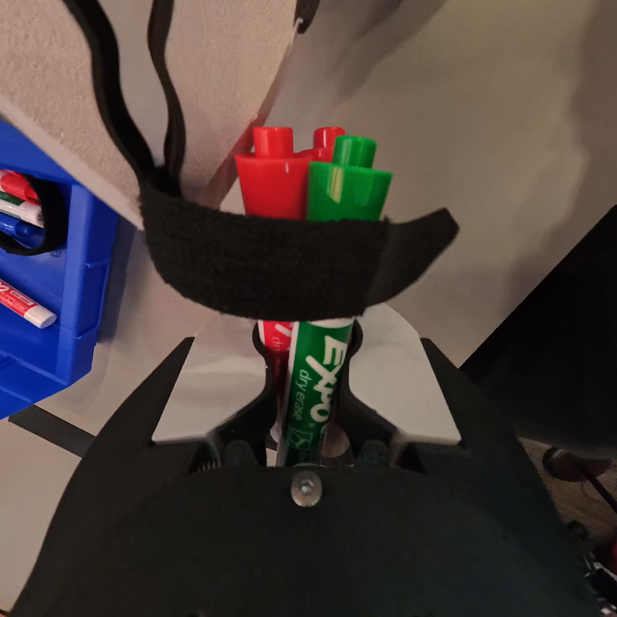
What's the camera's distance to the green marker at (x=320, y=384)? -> Approx. 7.8 centimeters.
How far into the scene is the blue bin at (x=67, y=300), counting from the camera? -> Approx. 21.6 centimeters.
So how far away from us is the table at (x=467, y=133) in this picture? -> Approx. 17.8 centimeters.
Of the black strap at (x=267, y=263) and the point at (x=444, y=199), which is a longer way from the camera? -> The point at (x=444, y=199).
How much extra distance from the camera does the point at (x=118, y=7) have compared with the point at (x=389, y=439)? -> Approx. 11.0 centimeters.
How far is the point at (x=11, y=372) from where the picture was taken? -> Approx. 24.0 centimeters.
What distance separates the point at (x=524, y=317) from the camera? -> Approx. 29.8 centimeters.
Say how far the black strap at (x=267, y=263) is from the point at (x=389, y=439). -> Approx. 5.4 centimeters.
